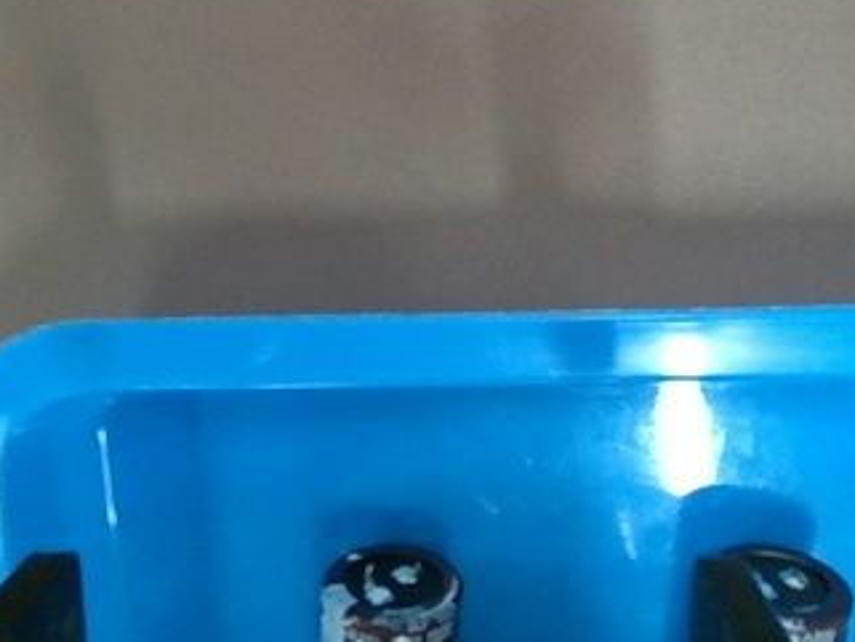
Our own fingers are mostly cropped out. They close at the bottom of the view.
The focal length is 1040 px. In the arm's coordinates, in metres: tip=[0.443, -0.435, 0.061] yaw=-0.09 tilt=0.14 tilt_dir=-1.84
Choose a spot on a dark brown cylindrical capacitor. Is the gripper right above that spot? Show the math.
Dark brown cylindrical capacitor: pixel (392, 598)
Where the gripper would land: (411, 442)
Error right in the image ≈ -0.004 m
Error up in the image ≈ -0.024 m
Image right, in the arm's axes = (cos(yaw), sin(yaw)) = (cos(-0.09), sin(-0.09)) = (0.996, -0.090)
Image up, in the arm's axes = (-sin(yaw), cos(yaw)) = (0.090, 0.996)
Move = error right × image right + error up × image up = -0.004 × (0.996, -0.090) + (-0.024) × (0.090, 0.996) = (-0.006, -0.024) m
New position = tip + move = (0.443, -0.435) + (-0.006, -0.024) = (0.437, -0.459) m
Length of the move = √((-0.006)² + (-0.024)²) = 0.025 m
Lined up (within 0.02 m)? 0.025 ≥ 0.02, so no
